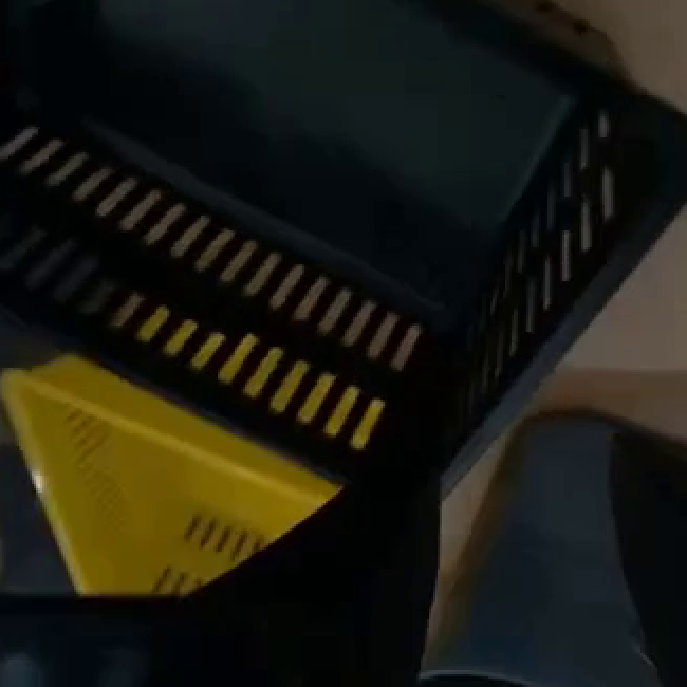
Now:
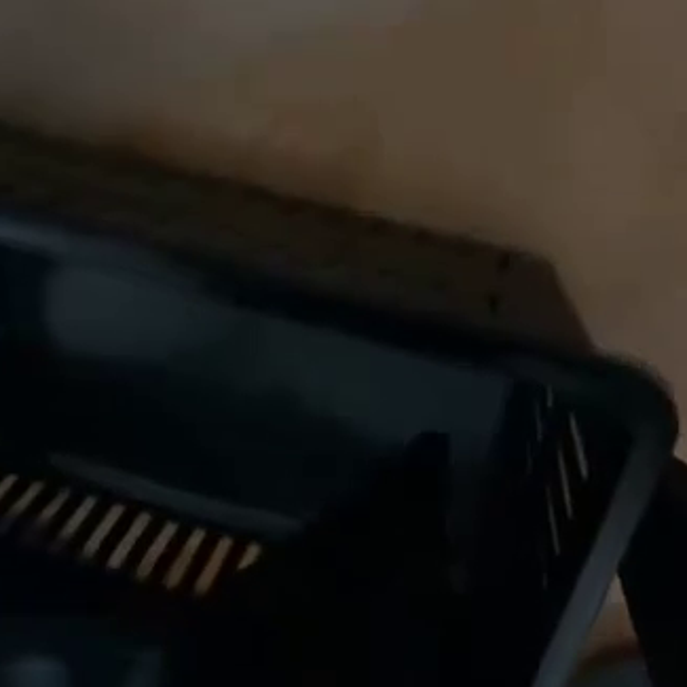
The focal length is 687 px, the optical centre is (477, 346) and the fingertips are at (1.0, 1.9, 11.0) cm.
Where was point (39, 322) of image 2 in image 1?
[96, 7]
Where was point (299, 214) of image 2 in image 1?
out of view
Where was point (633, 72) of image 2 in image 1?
out of view
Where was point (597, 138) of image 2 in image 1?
out of view
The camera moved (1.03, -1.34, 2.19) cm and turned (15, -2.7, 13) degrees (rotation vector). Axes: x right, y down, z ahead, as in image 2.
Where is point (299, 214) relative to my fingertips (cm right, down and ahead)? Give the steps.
Same point in image 1: out of view, so can't triangulate
Depth ≈ 10.9 cm
Right of the camera = (x - centre x) × depth / focal length = (299 - 477) × 10.9 / 687 = -2.8 cm
Down from the camera = (y - centre y) × depth / focal length = (214 - 346) × 10.9 / 687 = -2.1 cm
From the fingertips = (right, down, depth) - fingertips = (-2.8, -2.1, 10.9) - (1.0, 1.9, 11.0) = (-3.8, -4.0, -0.1) cm
Is that point where the fingertips would close? no
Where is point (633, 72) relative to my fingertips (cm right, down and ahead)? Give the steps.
Same point in image 1: out of view, so can't triangulate
Depth ≈ 10.3 cm
Right of the camera = (x - centre x) × depth / focal length = (633 - 477) × 10.3 / 687 = 2.3 cm
Down from the camera = (y - centre y) × depth / focal length = (72 - 346) × 10.3 / 687 = -4.1 cm
From the fingertips = (right, down, depth) - fingertips = (2.3, -4.1, 10.3) - (1.0, 1.9, 11.0) = (1.3, -6.0, -0.7) cm
Is that point where the fingertips would close? no
